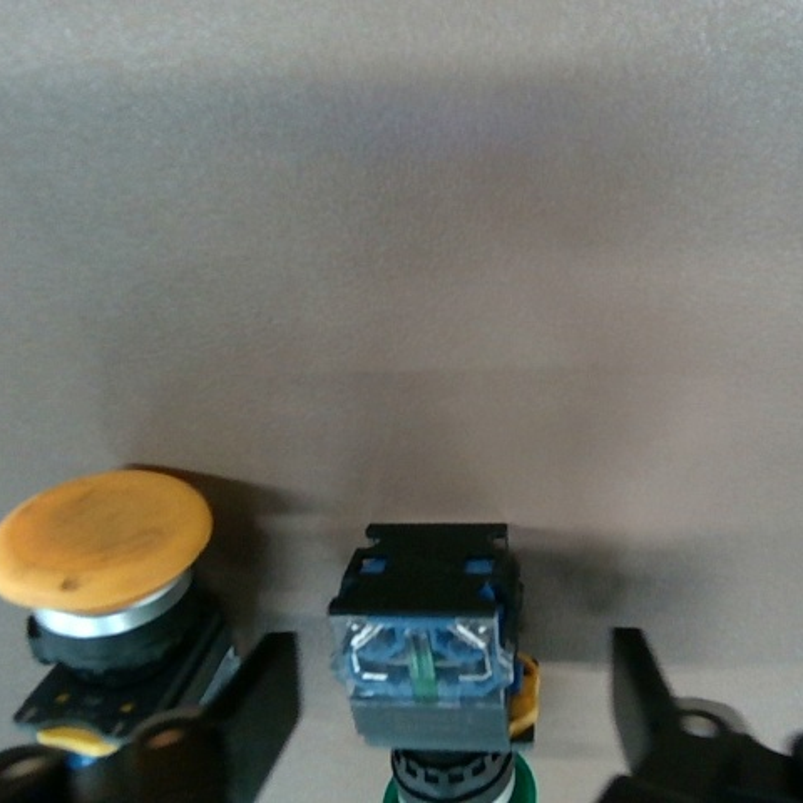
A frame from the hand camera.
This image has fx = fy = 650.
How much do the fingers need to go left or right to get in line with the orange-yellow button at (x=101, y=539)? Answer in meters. left 0.067
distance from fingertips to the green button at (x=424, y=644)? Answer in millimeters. 44
